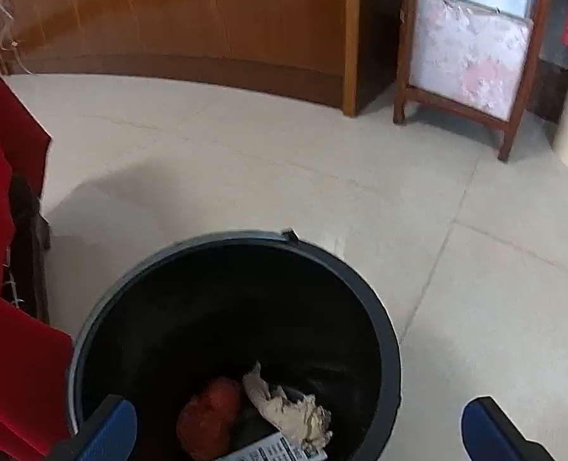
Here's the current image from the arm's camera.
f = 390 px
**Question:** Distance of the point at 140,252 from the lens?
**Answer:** approximately 66.4 cm

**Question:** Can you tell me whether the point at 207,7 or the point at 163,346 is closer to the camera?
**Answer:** the point at 163,346

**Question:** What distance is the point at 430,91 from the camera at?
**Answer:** approximately 84.4 cm

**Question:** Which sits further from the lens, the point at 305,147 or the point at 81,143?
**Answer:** the point at 81,143

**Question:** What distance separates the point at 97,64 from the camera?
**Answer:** approximately 139.3 cm

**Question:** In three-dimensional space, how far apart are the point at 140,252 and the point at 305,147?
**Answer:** approximately 42.5 cm

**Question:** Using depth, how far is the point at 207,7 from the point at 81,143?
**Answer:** approximately 52.2 cm

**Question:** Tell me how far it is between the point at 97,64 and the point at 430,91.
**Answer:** approximately 129.7 cm

